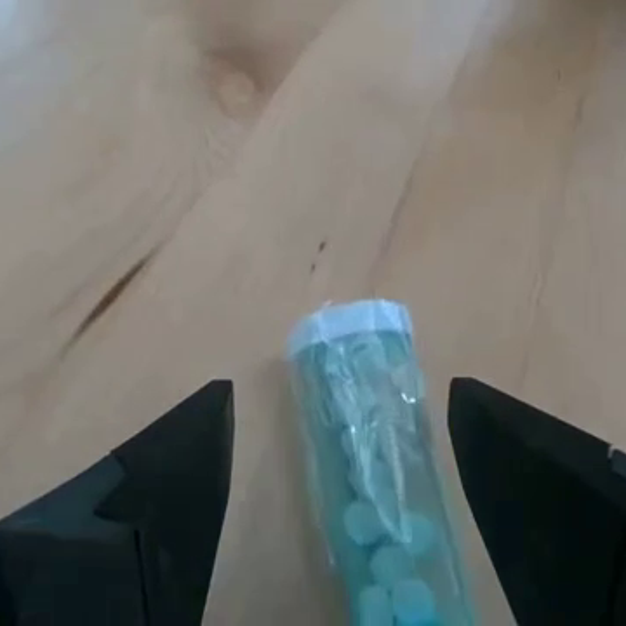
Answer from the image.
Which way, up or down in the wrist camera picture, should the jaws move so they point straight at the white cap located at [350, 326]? Up.
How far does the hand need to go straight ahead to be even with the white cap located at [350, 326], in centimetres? 1.3cm.
